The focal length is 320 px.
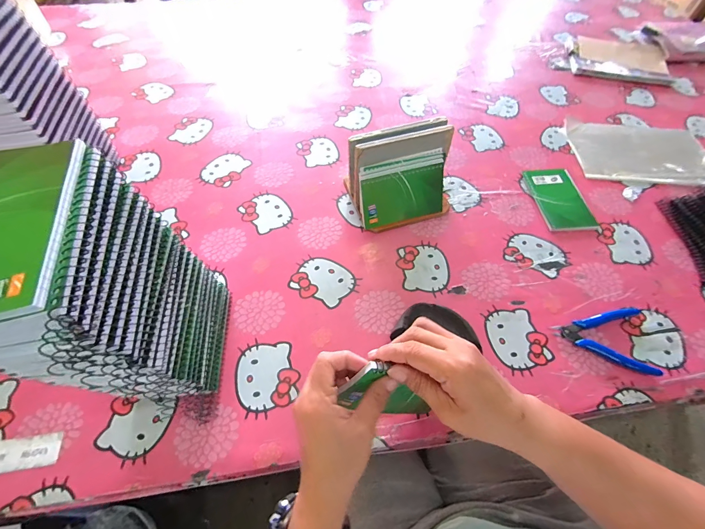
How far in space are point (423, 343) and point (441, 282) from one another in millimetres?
216

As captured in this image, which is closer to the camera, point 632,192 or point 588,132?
point 632,192

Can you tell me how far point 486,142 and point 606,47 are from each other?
0.48 m

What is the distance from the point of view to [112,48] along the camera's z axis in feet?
2.66

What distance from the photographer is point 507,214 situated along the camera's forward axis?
20.77 inches

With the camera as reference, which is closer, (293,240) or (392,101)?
(293,240)

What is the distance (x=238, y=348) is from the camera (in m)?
0.41

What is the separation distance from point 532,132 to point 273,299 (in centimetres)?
59.3

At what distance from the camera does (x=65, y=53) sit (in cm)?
80.0

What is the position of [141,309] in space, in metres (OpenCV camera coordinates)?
(-0.164, 0.035, 0.252)

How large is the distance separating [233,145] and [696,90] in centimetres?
104.1

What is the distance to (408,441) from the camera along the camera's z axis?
359mm

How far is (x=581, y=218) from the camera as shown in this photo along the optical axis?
519 millimetres

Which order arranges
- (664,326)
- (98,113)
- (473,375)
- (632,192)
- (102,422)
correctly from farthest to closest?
(98,113) > (632,192) > (664,326) > (102,422) > (473,375)

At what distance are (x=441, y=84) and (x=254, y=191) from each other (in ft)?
1.60

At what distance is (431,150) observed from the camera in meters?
0.48

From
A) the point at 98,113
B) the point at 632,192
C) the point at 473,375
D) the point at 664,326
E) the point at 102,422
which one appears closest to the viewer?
the point at 473,375

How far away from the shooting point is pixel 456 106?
689 millimetres

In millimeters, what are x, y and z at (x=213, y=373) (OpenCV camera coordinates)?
(-162, 127, 378)

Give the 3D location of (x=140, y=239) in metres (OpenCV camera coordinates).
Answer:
(-0.172, -0.020, 0.262)

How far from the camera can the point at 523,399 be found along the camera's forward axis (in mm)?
259

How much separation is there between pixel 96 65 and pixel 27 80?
47.0 cm
